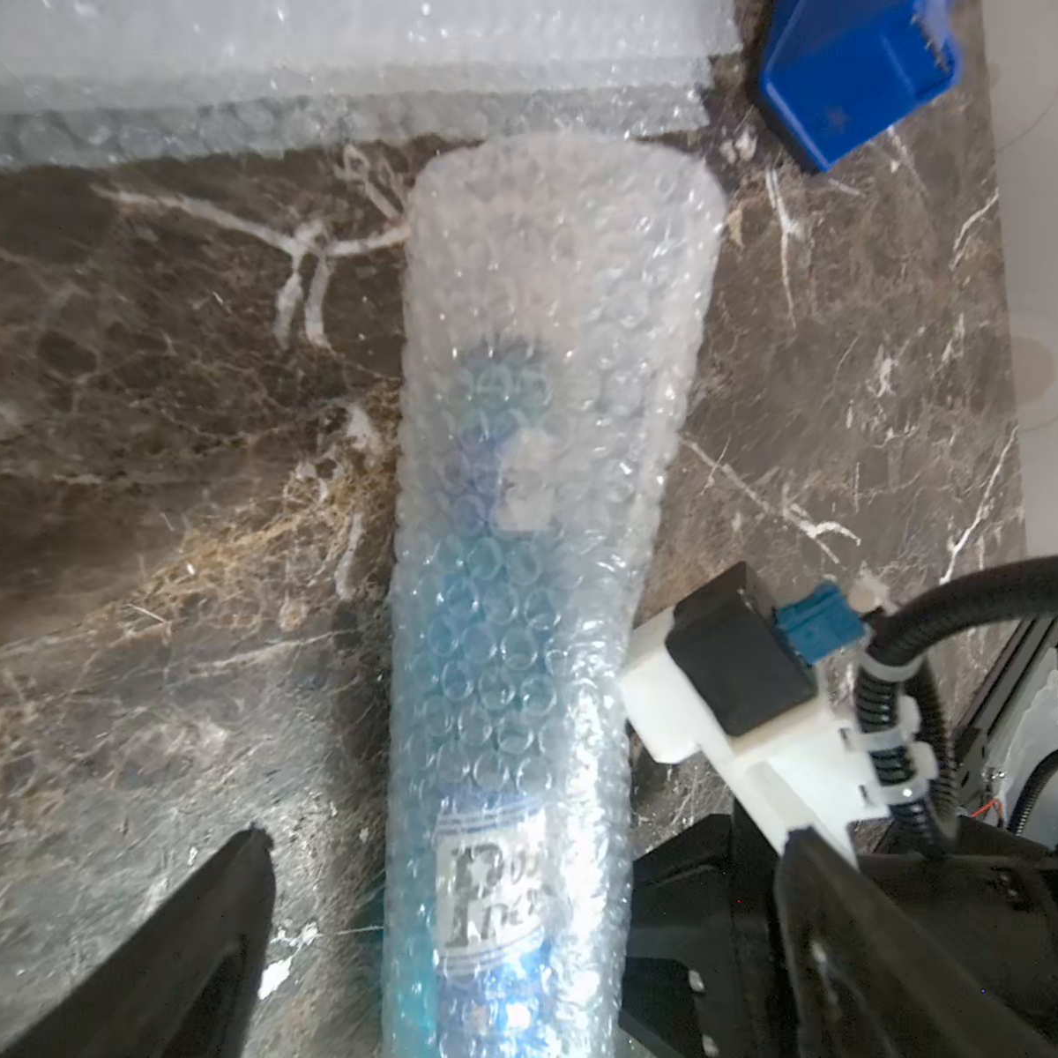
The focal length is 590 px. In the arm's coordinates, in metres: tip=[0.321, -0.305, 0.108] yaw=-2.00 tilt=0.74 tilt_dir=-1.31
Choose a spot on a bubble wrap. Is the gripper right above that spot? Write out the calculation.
Bubble wrap: at (563, 233)
Going straight down, the gripper lands at: (335, 707)
Gap right in the image ≈ 0.032 m
Gap up in the image ≈ 0.113 m
Image right, in the arm's axes = (cos(yaw), sin(yaw)) = (cos(-2.00), sin(-2.00)) = (-0.416, -0.909)
Image up, in the arm's axes = (-sin(yaw), cos(yaw)) = (0.909, -0.416)
Move = gap right × image right + gap up × image up = 0.032 × (-0.416, -0.909) + 0.113 × (0.909, -0.416) = (0.089, -0.076) m
Goal = tip + move = (0.321, -0.305) + (0.089, -0.076) = (0.410, -0.381) m
Distance to move = √(0.089² + (-0.076)²) = 0.117 m
Lined up (within 0.02 m)? 0.117 ≥ 0.02, so no
